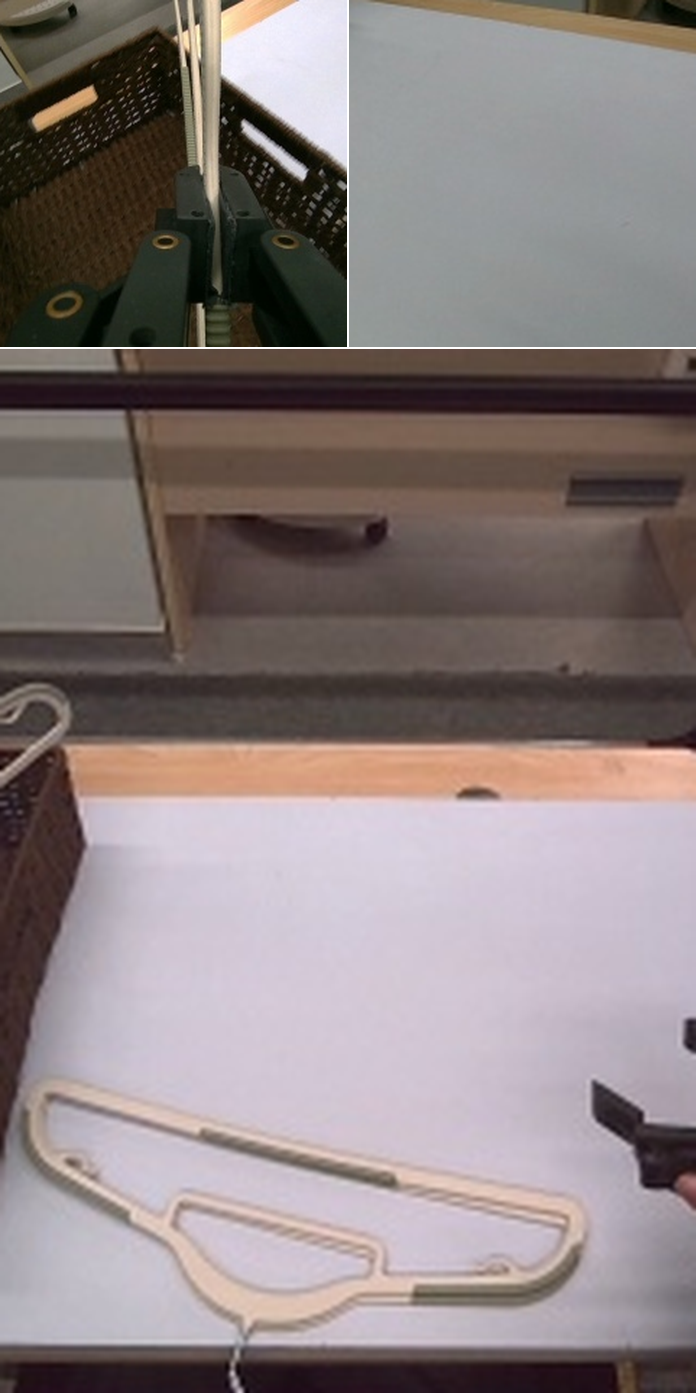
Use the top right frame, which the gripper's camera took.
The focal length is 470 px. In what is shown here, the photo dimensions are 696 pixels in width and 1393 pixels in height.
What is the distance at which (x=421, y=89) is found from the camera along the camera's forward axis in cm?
40.5

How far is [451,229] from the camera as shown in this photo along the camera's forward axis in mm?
275

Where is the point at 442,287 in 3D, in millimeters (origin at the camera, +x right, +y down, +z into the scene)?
(-42, 60, 242)

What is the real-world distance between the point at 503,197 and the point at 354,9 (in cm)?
40.3

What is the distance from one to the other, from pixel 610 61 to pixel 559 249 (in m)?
0.224

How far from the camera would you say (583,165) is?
1.036 feet

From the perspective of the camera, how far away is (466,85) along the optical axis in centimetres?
40.7

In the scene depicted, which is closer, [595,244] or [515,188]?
[595,244]

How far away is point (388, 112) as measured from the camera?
379mm

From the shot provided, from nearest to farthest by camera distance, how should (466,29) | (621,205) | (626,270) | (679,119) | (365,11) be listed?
(626,270)
(621,205)
(679,119)
(466,29)
(365,11)

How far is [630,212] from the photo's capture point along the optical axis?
28.0 cm

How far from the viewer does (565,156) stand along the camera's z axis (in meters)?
0.325

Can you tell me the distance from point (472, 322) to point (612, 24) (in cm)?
39.5

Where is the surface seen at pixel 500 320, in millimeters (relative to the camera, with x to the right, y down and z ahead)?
(-11, 71, 227)

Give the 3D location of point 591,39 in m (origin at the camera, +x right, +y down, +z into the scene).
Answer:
(0.065, -0.129, 0.461)

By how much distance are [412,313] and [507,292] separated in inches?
1.94

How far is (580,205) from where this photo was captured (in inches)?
11.26

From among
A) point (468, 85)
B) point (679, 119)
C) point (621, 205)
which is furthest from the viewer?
point (468, 85)

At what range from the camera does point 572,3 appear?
5.112 ft

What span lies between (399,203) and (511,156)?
0.084m

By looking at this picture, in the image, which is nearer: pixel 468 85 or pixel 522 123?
pixel 522 123

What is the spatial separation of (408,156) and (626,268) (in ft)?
0.561
